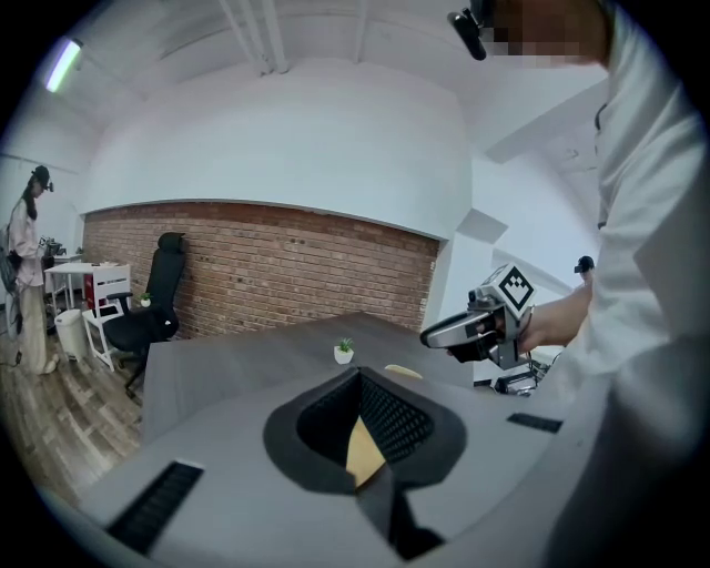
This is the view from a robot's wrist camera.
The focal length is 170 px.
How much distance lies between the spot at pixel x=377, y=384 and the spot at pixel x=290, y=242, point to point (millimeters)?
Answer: 1248
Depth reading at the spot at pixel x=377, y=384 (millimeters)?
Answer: 85
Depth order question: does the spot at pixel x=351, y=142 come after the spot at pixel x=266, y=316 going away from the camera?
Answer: No.
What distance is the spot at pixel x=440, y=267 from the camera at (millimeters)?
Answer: 1219
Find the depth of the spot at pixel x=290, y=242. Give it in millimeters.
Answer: 1173
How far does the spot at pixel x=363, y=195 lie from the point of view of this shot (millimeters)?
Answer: 1049
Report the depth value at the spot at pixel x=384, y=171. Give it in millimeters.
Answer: 1036
